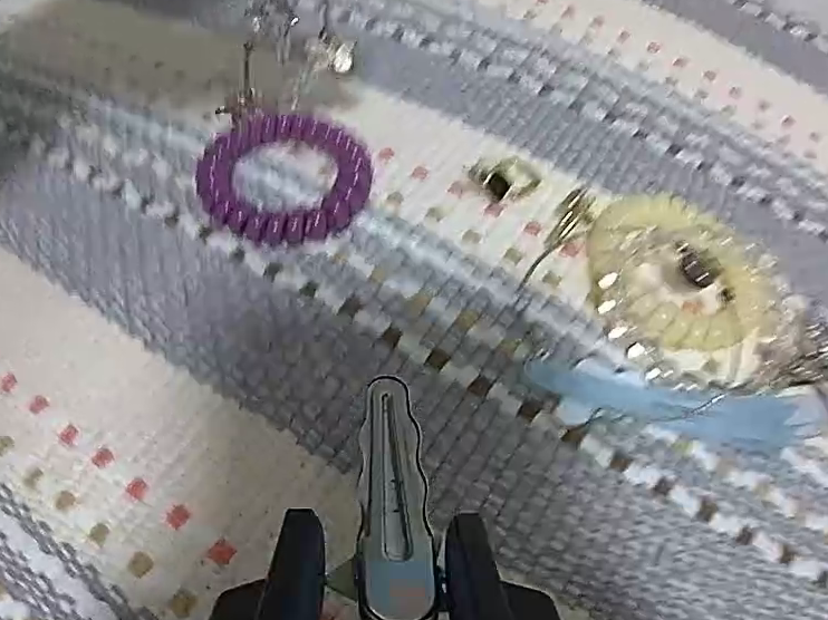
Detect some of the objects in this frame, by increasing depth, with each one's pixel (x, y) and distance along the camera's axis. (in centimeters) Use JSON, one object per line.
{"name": "yellow spiral hair tie", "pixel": [672, 284], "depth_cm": 17.2}
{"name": "purple spiral hair tie", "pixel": [349, 190], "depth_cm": 19.9}

